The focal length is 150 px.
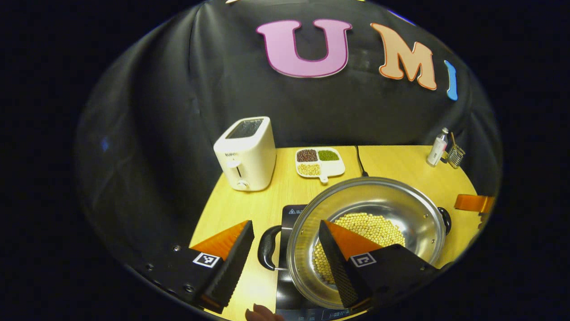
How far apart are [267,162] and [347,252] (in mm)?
326

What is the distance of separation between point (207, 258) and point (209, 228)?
0.286m

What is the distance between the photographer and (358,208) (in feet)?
0.680

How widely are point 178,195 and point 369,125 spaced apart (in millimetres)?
806

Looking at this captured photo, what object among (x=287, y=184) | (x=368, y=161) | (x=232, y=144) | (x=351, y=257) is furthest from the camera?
(x=368, y=161)

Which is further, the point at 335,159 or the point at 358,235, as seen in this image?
the point at 335,159

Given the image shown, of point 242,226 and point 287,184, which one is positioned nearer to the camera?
point 242,226

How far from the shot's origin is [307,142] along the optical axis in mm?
573

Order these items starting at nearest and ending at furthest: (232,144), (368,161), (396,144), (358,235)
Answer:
(358,235), (232,144), (368,161), (396,144)

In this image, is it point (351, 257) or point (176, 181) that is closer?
point (351, 257)

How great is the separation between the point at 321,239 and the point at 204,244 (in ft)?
0.388

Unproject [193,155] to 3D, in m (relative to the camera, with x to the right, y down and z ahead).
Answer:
(-0.353, -0.022, 0.475)

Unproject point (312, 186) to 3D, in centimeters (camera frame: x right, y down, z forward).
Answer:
(7.6, 8.1, 38.5)

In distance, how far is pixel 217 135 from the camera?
540mm

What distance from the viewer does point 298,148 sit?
0.555 m

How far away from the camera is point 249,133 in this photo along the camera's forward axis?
14.87 inches

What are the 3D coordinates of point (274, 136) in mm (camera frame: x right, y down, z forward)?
(-41, -106, 561)

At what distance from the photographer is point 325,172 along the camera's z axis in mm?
412

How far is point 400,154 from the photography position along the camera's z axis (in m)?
0.469

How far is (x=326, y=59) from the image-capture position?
1.109ft

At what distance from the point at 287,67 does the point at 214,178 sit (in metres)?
0.600

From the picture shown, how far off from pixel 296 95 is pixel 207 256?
508 mm

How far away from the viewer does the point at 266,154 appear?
14.71 inches
